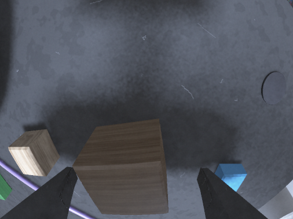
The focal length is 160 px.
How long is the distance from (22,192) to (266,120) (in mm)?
284

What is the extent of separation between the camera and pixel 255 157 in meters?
0.11

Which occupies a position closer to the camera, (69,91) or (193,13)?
(193,13)

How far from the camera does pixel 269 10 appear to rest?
0.214 feet

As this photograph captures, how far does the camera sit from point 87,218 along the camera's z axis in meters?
0.14

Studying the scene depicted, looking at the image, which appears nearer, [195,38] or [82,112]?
[195,38]

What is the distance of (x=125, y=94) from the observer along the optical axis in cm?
9.2

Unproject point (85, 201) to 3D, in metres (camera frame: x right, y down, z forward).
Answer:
(-0.063, 0.095, 0.139)

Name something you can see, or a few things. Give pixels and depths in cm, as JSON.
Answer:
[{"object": "coin", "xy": [273, 88], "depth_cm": 8.2}, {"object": "block", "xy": [125, 168], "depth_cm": 6.2}, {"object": "cube", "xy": [35, 152], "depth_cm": 8.7}]

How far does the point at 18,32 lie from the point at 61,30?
3.9 cm

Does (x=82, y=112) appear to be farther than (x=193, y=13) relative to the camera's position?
Yes

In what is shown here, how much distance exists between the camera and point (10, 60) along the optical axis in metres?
0.09

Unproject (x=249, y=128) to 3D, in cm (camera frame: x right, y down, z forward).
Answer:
(7.3, 1.3, 9.7)

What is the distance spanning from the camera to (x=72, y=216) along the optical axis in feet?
0.52

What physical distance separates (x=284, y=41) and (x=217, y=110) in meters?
0.07

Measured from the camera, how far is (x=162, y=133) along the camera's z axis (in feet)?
0.33

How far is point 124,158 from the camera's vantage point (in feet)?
0.22
